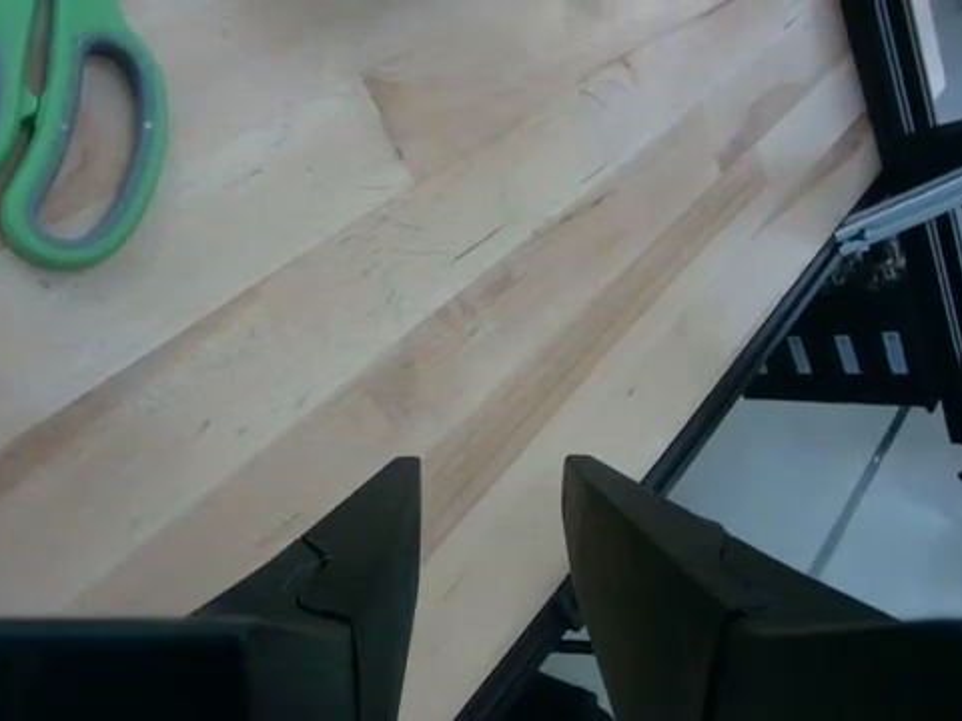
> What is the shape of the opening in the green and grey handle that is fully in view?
The opening is an elongated, rounded loop.
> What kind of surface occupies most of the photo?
Most of the photo is occupied by a light wooden surface with visible grain.
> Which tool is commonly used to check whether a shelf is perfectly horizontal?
A spirit level
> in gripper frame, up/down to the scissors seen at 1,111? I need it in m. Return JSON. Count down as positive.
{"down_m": -0.061}
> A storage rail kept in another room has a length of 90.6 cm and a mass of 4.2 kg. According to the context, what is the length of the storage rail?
90.6 cm
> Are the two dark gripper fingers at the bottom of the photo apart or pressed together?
Apart
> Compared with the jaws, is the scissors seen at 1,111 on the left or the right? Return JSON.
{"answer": "left"}
